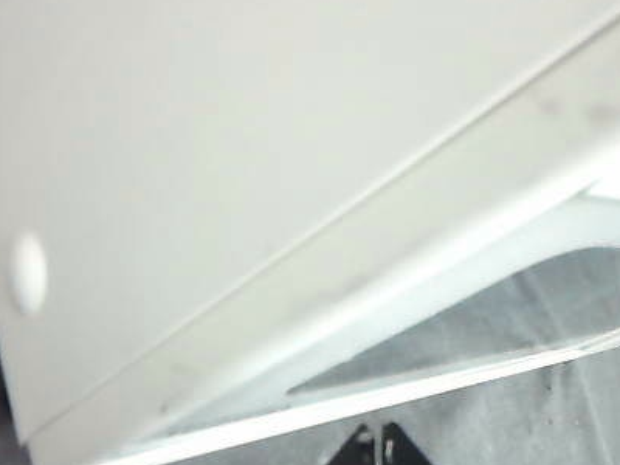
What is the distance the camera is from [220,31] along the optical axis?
121 mm

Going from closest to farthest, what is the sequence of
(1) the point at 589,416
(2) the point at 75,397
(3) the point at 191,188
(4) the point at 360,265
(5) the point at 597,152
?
(5) the point at 597,152 < (4) the point at 360,265 < (3) the point at 191,188 < (2) the point at 75,397 < (1) the point at 589,416

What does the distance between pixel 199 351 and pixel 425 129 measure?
0.061m

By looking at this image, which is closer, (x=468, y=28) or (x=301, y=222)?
(x=468, y=28)

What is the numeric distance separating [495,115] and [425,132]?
0.010 m

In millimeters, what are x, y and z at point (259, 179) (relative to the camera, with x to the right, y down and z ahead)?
(-8, -8, 114)

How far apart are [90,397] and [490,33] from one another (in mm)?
113

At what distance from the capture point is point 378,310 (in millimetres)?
109

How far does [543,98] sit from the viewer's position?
79mm

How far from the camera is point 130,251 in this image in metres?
0.141

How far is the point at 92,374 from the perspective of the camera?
5.95 inches

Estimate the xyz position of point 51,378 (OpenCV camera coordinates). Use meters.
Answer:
(-0.057, 0.033, 0.163)

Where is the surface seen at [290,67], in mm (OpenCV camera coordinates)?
(-3, -25, 109)

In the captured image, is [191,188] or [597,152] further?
[191,188]

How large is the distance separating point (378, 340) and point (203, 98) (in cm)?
5.8

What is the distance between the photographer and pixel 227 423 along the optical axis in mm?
180

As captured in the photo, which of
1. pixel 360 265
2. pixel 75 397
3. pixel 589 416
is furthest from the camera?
pixel 589 416

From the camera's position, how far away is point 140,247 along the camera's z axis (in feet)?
0.454

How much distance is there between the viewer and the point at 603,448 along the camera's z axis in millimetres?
417

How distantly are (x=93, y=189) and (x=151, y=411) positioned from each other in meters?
0.047

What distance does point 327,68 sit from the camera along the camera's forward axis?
0.103 meters

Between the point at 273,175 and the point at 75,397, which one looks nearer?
the point at 273,175
